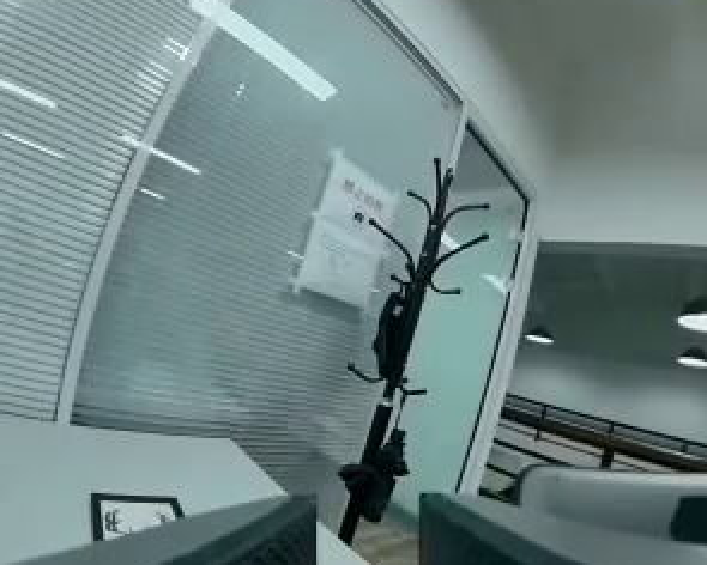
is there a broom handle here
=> No.
